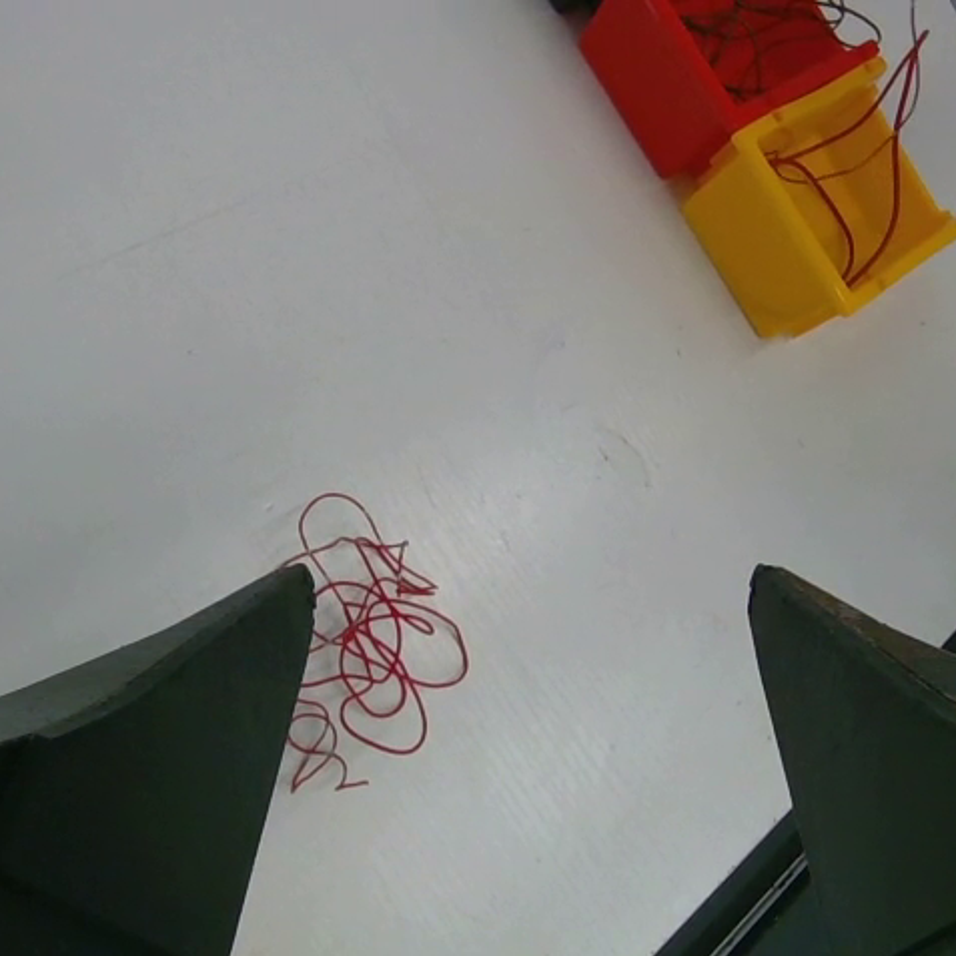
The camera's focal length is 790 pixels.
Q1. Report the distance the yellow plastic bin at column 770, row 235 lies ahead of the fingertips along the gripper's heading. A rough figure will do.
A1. That'd be 32 cm.

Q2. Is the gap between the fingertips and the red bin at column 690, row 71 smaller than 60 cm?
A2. yes

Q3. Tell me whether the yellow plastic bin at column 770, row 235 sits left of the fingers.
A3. no

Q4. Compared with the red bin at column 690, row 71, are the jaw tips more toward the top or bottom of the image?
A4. The jaw tips are closer to the bottom edge than the red bin at column 690, row 71.

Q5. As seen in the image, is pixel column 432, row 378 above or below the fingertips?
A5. In the image, pixel column 432, row 378 is above the fingertips.

